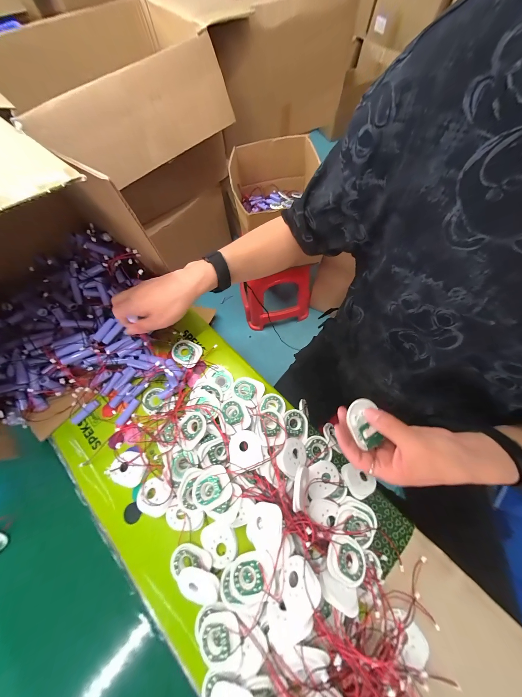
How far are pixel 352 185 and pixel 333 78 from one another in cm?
153.5

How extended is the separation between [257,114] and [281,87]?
0.15 meters

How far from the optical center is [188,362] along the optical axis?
1.417ft

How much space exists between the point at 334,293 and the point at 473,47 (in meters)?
0.97

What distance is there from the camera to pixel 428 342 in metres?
0.28

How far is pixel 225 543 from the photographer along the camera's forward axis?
0.33 m

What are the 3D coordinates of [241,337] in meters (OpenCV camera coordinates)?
(-0.112, -0.066, 1.292)

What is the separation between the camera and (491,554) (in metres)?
0.47

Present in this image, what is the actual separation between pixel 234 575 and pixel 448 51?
55.9 centimetres

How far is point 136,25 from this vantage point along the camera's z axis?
0.83 metres

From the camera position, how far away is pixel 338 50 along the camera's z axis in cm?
105.3

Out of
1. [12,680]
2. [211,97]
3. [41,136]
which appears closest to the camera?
[12,680]

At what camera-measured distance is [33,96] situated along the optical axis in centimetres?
89.2

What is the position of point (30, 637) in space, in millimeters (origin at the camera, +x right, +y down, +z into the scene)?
(-526, 659, 501)

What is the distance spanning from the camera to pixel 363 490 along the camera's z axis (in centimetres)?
34.1

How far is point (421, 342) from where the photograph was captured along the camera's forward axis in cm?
28.7

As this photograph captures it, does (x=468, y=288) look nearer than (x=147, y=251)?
Yes

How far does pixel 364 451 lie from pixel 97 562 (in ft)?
2.71

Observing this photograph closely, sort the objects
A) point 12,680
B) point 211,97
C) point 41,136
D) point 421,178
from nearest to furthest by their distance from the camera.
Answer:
point 421,178
point 12,680
point 41,136
point 211,97

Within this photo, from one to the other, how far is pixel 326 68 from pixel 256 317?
1.25 meters

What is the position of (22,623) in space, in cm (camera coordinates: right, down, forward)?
(-55.7, 64.0, 51.2)

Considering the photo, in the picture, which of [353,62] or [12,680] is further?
[353,62]

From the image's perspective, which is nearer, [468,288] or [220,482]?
[468,288]
